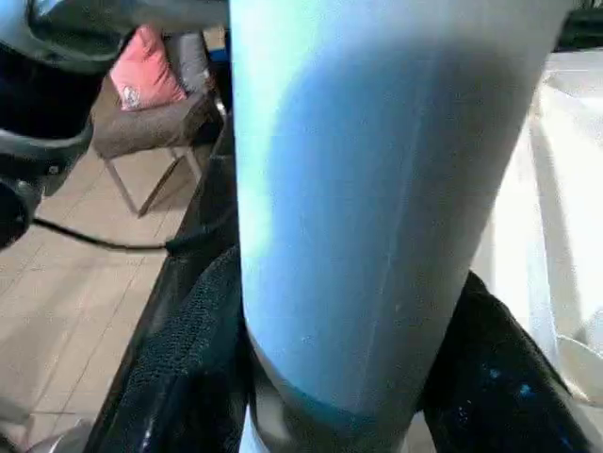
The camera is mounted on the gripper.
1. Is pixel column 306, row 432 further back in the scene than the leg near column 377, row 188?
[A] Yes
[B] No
[A] Yes
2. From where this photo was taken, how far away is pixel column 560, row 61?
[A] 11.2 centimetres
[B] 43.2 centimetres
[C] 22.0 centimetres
[B] 43.2 centimetres
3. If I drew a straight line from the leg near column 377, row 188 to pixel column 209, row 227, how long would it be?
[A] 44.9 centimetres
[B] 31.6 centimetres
[B] 31.6 centimetres
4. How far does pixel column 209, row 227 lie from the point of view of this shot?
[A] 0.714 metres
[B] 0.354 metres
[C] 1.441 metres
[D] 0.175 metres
[B] 0.354 metres
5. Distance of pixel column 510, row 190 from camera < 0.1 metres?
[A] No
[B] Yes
[A] No
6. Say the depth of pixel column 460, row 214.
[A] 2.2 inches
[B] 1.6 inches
[A] 2.2 inches
